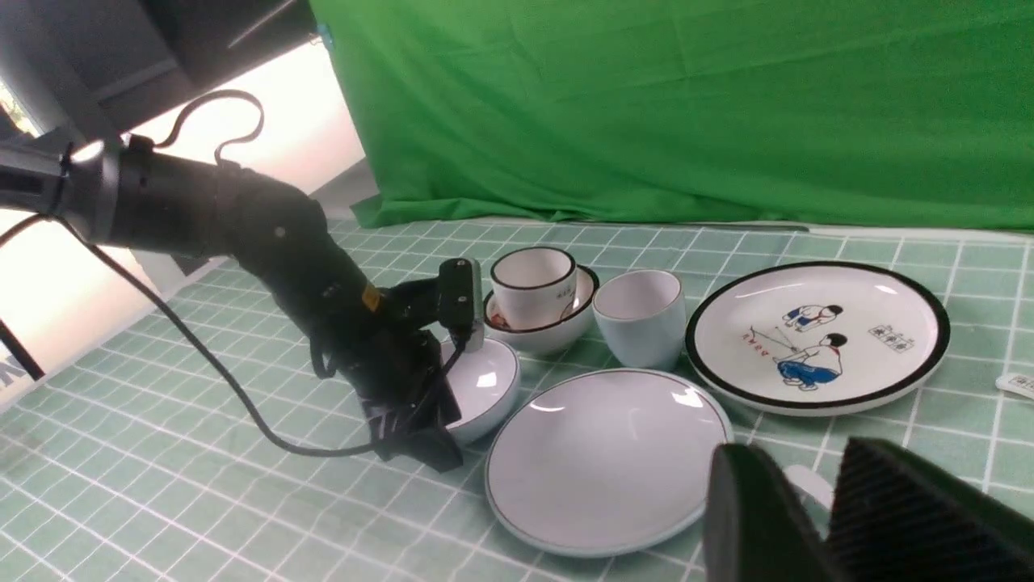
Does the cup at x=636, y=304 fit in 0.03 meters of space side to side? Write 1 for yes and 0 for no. 0
